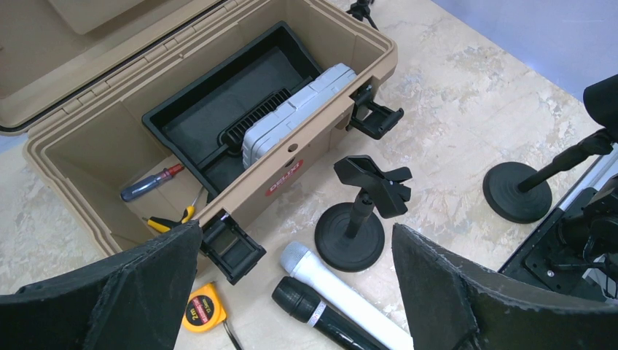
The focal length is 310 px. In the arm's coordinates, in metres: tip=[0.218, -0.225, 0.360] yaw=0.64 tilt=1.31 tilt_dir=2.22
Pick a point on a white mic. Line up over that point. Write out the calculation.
White mic: at (301, 262)
Going straight down, the gripper lands at: (310, 299)
Offset right in the picture ≈ -0.013 m
Offset up in the picture ≈ 0.046 m
Picture right, in the arm's axes = (cos(yaw), sin(yaw)) = (cos(0.64), sin(0.64)) = (0.802, 0.597)
Picture up, in the arm's axes = (-sin(yaw), cos(yaw)) = (-0.597, 0.802)
Move = offset right · picture right + offset up · picture up = -0.013 · (0.802, 0.597) + 0.046 · (-0.597, 0.802) = (-0.038, 0.029) m
Goal = tip + move = (0.218, -0.225) + (-0.038, 0.029) = (0.180, -0.196) m
Distance to move = √((-0.038)² + 0.029²) = 0.048 m
Lined up already (within 0.02 m)? 0.048 ≥ 0.02, so no
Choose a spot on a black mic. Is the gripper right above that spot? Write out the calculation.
Black mic: at (294, 297)
Going straight down, the gripper lands at: (310, 299)
Offset right in the picture ≈ -0.022 m
Offset up in the picture ≈ 0.003 m
Picture right, in the arm's axes = (cos(yaw), sin(yaw)) = (cos(0.64), sin(0.64)) = (0.802, 0.597)
Picture up, in the arm's axes = (-sin(yaw), cos(yaw)) = (-0.597, 0.802)
Move = offset right · picture right + offset up · picture up = -0.022 · (0.802, 0.597) + 0.003 · (-0.597, 0.802) = (-0.019, -0.011) m
Goal = tip + move = (0.218, -0.225) + (-0.019, -0.011) = (0.199, -0.236) m
Distance to move = √((-0.019)² + (-0.011)²) = 0.022 m
Lined up (within 0.02 m)? 0.022 ≥ 0.02, so no
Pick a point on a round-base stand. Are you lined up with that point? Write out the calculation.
Round-base stand: at (350, 254)
Going straight down, the gripper lands at: (310, 299)
Offset right in the picture ≈ 0.059 m
Offset up in the picture ≈ 0.066 m
Picture right, in the arm's axes = (cos(yaw), sin(yaw)) = (cos(0.64), sin(0.64)) = (0.802, 0.597)
Picture up, in the arm's axes = (-sin(yaw), cos(yaw)) = (-0.597, 0.802)
Move = offset right · picture right + offset up · picture up = 0.059 · (0.802, 0.597) + 0.066 · (-0.597, 0.802) = (0.008, 0.088) m
Goal = tip + move = (0.218, -0.225) + (0.008, 0.088) = (0.226, -0.137) m
Distance to move = √(0.008² + 0.088²) = 0.088 m
Lined up (within 0.02 m)? 0.088 ≥ 0.02, so no
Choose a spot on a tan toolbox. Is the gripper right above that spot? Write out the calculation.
Tan toolbox: at (99, 57)
Going straight down, the gripper lands at: (310, 299)
Offset right in the picture ≈ -0.269 m
Offset up in the picture ≈ 0.271 m
Picture right, in the arm's axes = (cos(yaw), sin(yaw)) = (cos(0.64), sin(0.64)) = (0.802, 0.597)
Picture up, in the arm's axes = (-sin(yaw), cos(yaw)) = (-0.597, 0.802)
Move = offset right · picture right + offset up · picture up = -0.269 · (0.802, 0.597) + 0.271 · (-0.597, 0.802) = (-0.378, 0.057) m
Goal = tip + move = (0.218, -0.225) + (-0.378, 0.057) = (-0.160, -0.168) m
Distance to move = √((-0.378)² + 0.057²) = 0.382 m
Lined up (within 0.02 m)? 0.382 ≥ 0.02, so no
